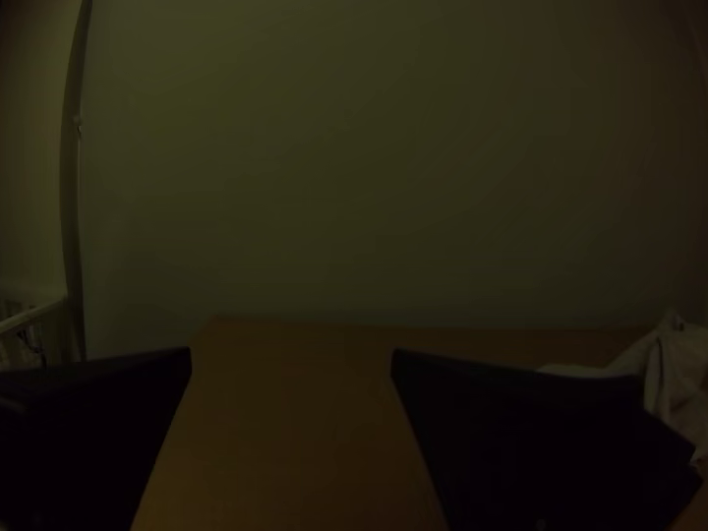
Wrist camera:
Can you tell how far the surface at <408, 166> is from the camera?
55.1 cm
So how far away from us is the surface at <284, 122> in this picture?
53.1 cm
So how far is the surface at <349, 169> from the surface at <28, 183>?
77.5 cm
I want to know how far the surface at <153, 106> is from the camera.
51.3 cm
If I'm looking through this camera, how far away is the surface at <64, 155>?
52.0 cm
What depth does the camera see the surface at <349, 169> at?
55.1 cm
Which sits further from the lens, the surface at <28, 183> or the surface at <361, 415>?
The surface at <28, 183>
